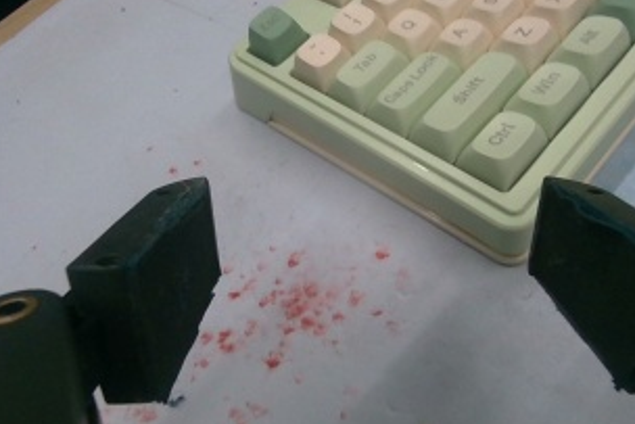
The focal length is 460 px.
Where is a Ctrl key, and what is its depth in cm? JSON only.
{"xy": [278, 34], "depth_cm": 17.3}
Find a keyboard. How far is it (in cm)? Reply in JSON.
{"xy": [466, 90], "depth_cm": 14.3}
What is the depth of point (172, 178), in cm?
20.3
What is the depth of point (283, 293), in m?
0.158
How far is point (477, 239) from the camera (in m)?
0.142
